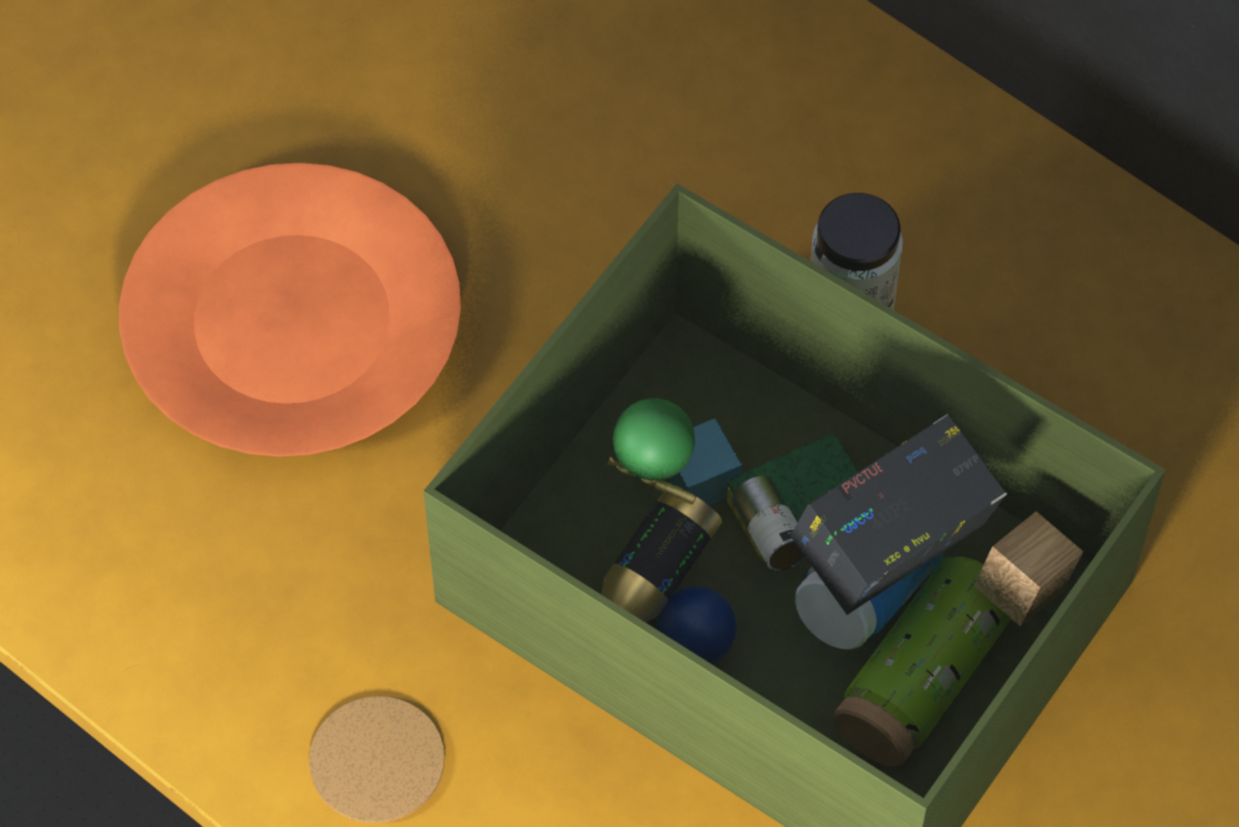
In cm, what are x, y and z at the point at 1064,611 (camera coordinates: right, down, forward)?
(29.3, 13.0, 226.6)

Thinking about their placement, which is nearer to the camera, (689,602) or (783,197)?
(689,602)

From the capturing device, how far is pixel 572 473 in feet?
8.219

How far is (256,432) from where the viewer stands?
250.8 cm

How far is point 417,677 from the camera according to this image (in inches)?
95.63

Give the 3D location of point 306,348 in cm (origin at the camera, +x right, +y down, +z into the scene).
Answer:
(-23.3, -4.9, 255.5)

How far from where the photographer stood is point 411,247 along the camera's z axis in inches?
101.79

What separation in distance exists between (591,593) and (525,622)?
4.73 inches

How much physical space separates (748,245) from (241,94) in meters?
0.475

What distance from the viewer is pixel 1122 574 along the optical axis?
2.402 metres

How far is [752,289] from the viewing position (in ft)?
8.099

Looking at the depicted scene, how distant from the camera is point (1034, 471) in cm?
241.9

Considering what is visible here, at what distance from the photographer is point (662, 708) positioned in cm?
234.5

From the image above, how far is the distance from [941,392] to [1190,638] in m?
0.252

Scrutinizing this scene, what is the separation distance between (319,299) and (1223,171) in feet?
2.228

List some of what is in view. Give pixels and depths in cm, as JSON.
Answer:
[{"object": "plate", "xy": [289, 309], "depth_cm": 257.1}, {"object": "ball", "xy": [653, 439], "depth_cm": 234.8}]
